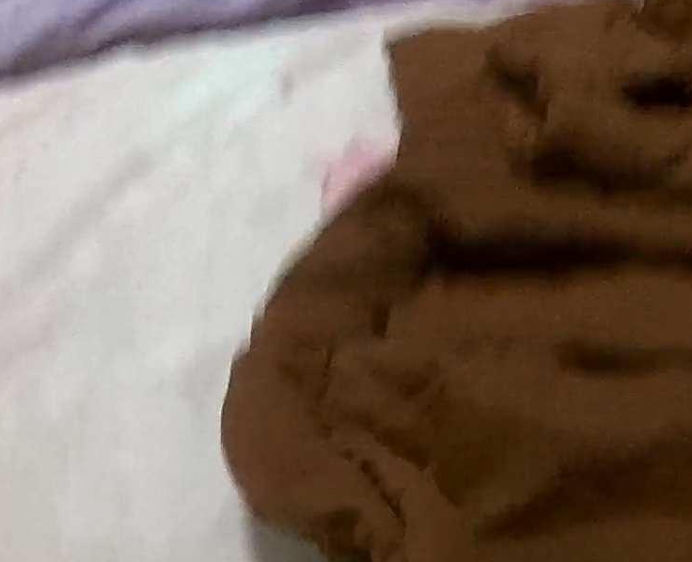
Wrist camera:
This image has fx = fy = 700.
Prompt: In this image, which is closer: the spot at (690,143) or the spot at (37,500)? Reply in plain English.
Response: The spot at (37,500) is nearer the lens.

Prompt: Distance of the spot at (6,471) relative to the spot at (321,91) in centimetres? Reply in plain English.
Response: Close to 28.5 cm.

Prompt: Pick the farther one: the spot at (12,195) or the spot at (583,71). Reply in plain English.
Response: Farther: the spot at (12,195)

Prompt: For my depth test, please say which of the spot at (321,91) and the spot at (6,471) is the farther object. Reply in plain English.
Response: Farther: the spot at (321,91)

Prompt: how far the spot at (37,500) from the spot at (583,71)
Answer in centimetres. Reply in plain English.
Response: Around 26.9 cm, point to point.

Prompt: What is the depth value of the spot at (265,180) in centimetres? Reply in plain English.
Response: Approximately 35.2 cm.

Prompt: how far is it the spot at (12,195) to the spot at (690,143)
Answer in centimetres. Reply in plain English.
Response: About 36.2 cm, straight-line.

